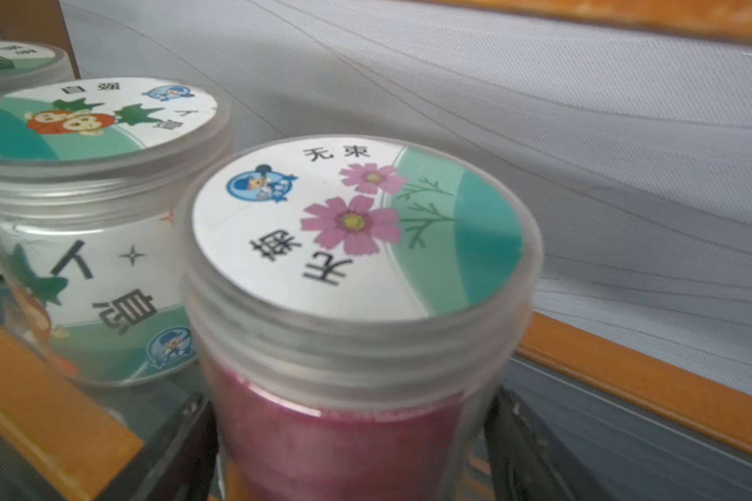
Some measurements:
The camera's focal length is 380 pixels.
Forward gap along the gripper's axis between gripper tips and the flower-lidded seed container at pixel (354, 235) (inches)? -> The flower-lidded seed container at pixel (354, 235): 0.3 inches.
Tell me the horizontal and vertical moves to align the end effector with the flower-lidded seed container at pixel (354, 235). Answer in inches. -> 0.0 inches right and 1.8 inches up.
